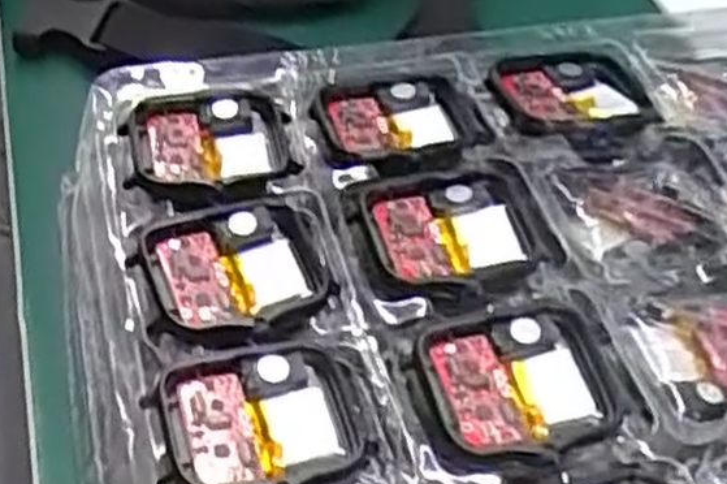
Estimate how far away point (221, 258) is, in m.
0.248
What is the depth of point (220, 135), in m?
0.278
